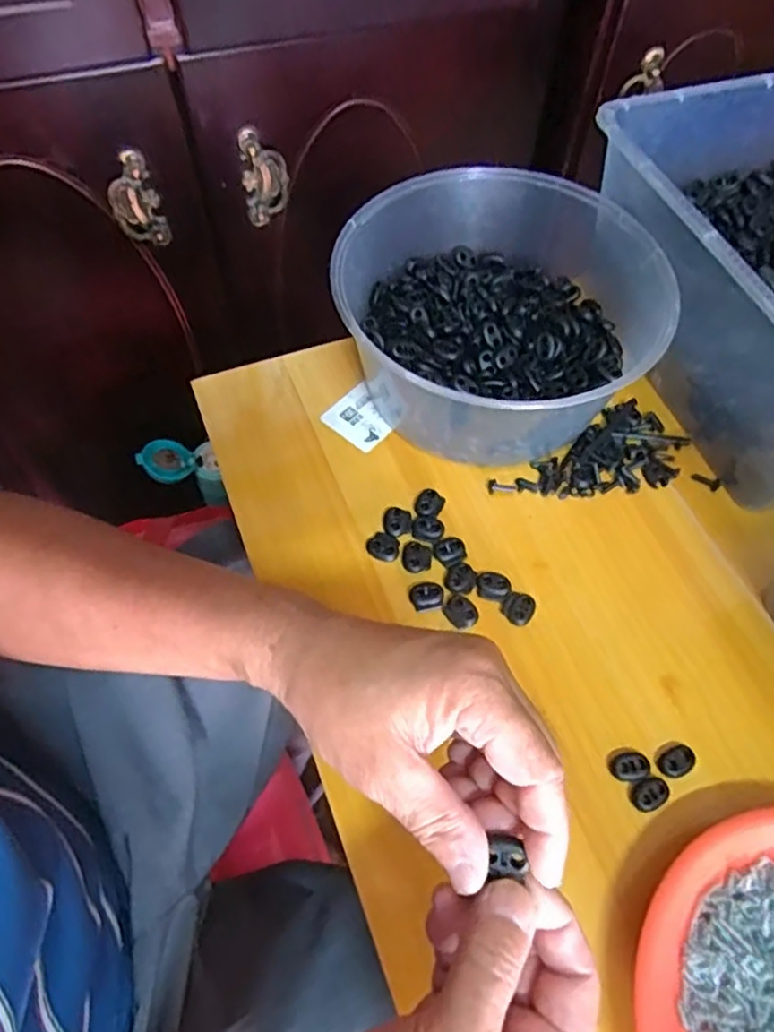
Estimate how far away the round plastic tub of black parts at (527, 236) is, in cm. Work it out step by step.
Endpoints: (335, 307), (680, 307)
True span: about 25.4 cm
Span in pixels = 680 - 335 = 345 px
Focal length: about 670 px
Distance from the camera = focal length * true span / span in pixels = 670 * 25.4 / 345 = 49.3 cm
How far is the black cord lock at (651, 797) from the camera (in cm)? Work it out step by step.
Endpoints: (628, 794), (670, 794)
True span: about 2.3 cm
Span in pixels = 670 - 628 = 42 px
Distance from the camera = focal length * true span / span in pixels = 670 * 2.3 / 42 = 36.7 cm
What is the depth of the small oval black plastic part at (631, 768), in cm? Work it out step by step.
Endpoints: (607, 766), (650, 766)
True span: about 2.4 cm
Span in pixels = 650 - 607 = 43 px
Distance from the camera = focal length * true span / span in pixels = 670 * 2.4 / 43 = 37.4 cm
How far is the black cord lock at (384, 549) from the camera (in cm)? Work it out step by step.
Endpoints: (365, 546), (399, 546)
True span: about 2.3 cm
Span in pixels = 399 - 365 = 34 px
Distance from the camera = focal length * true span / span in pixels = 670 * 2.3 / 34 = 45.3 cm
